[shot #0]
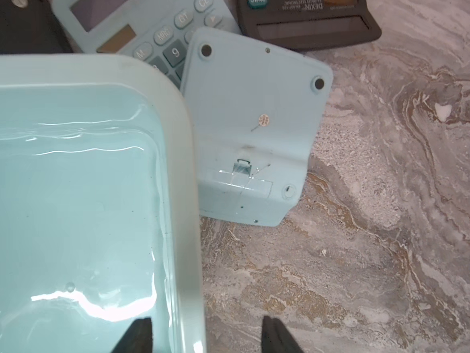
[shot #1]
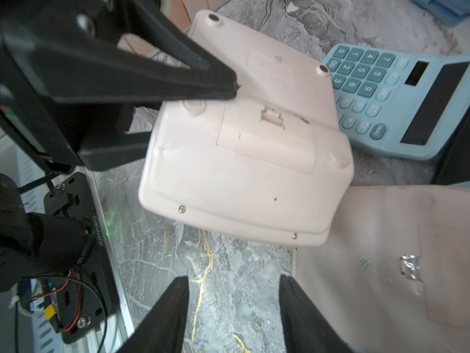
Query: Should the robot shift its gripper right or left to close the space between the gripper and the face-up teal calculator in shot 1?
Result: right
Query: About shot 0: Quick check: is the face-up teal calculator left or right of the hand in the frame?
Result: left
